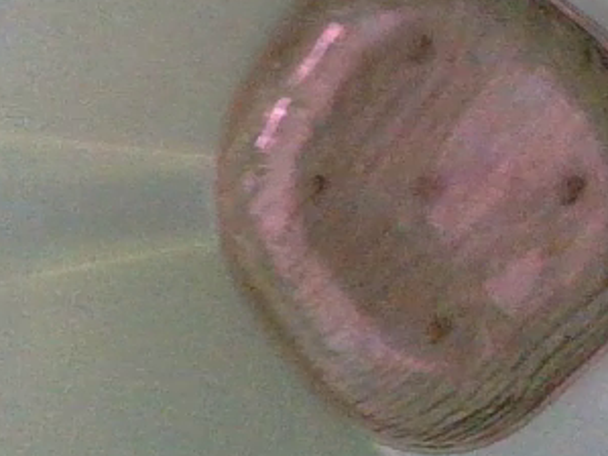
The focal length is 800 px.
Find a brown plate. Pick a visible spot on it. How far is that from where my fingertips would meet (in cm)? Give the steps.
Where the fingertips would meet: at (228, 436), depth ≈ 9.3 cm
Brown plate: at (440, 184), depth ≈ 25.7 cm
Ahead = object depth - fingertip depth = 25.7 - 9.3 = 16.4 cm
Right of the fingertips ≈ 7.1 cm
Down from the fingertips ≈ -1.9 cm
Straight-line distance = sqrt(ahead^2 + right^2 + down^2) = sqrt(16.4^2 + 7.1^2 + (-1.9)^2) = 18.0 cm
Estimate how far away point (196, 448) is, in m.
0.24
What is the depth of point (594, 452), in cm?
22.3
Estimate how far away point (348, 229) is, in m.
0.28
